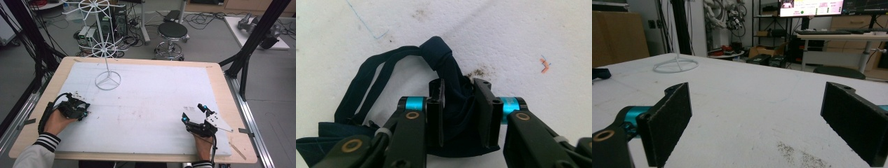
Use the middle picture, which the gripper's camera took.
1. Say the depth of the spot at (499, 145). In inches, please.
3.9
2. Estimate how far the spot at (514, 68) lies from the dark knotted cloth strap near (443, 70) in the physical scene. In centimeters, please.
5.9
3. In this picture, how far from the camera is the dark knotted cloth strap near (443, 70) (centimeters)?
9.5
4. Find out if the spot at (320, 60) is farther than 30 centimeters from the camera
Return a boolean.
false
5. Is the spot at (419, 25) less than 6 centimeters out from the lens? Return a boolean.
false
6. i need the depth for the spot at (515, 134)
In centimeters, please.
6.3
